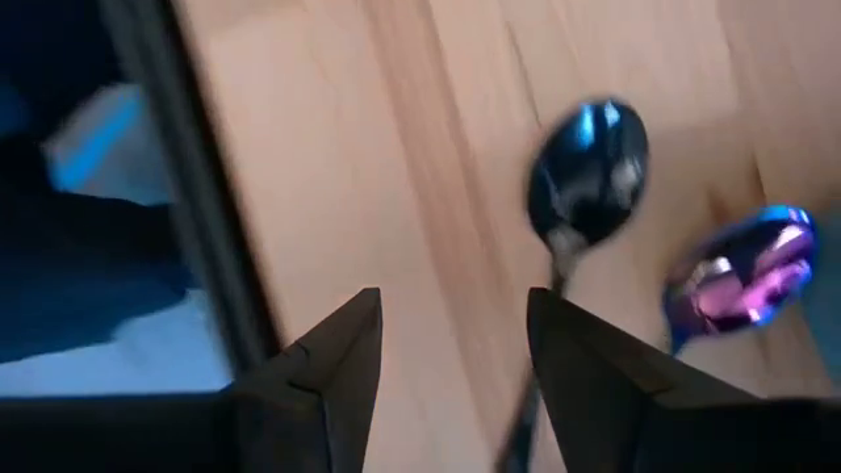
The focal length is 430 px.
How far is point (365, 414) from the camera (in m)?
0.08
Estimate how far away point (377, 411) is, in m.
0.19
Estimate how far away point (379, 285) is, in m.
0.18
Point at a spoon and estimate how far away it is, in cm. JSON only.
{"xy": [731, 284], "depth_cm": 15.0}
